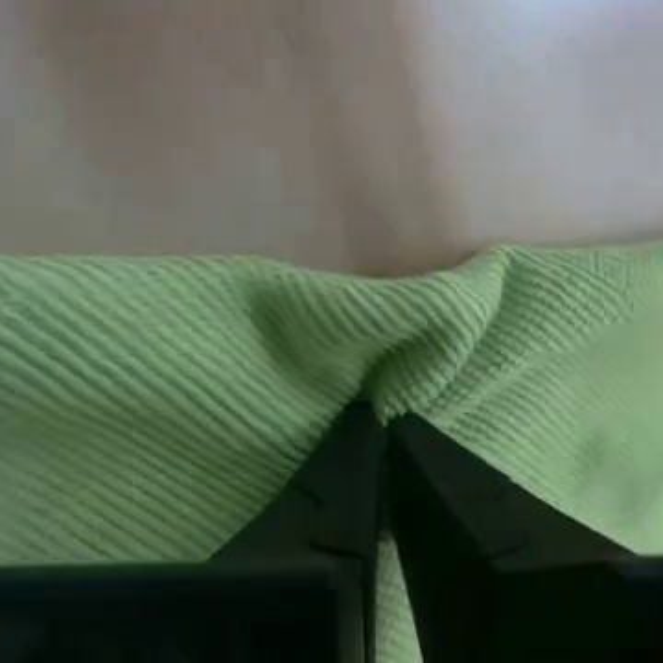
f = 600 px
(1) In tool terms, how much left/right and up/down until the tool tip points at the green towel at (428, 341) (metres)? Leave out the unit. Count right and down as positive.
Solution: (0.005, -0.018)
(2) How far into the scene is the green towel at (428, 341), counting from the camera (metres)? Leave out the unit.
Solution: 0.103
